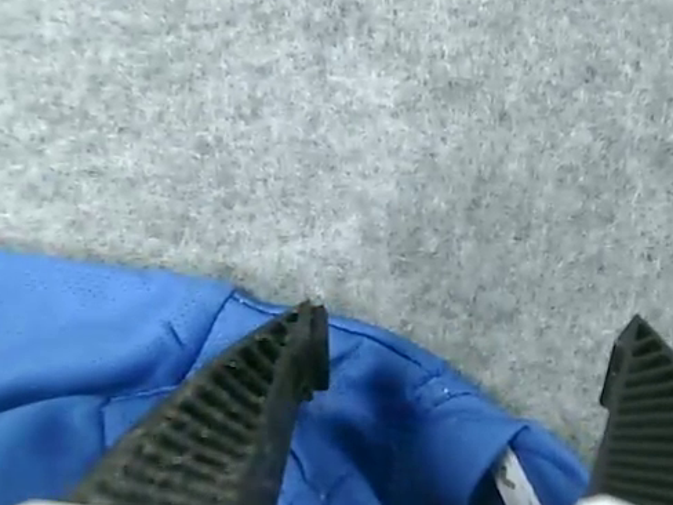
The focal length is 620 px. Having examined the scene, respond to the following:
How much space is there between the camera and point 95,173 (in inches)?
5.94

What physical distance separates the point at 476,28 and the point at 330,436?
0.099 meters

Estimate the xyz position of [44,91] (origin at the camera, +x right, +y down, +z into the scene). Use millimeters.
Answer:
(-68, -38, 150)

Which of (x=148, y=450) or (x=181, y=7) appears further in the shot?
(x=181, y=7)

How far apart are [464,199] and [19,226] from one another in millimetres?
105

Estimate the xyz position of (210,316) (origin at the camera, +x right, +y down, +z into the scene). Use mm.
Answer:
(-28, 14, 141)

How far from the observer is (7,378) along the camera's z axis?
0.138 metres

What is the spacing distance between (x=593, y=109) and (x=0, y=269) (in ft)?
0.464

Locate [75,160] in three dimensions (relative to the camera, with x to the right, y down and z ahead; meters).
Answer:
(-0.061, -0.022, 0.151)

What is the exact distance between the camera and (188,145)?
150 mm

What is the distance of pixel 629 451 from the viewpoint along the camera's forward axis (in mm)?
90

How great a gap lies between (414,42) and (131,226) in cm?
8.0

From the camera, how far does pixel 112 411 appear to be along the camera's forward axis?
142 millimetres

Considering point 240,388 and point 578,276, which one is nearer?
point 240,388

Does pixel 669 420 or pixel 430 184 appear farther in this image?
pixel 430 184

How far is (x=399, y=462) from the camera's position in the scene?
0.460 feet

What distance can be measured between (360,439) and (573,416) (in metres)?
0.053

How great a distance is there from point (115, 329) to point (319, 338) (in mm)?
47

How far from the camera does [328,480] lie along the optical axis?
0.447 feet

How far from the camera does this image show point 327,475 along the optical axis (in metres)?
0.137

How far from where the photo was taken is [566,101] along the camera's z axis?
14.6 centimetres
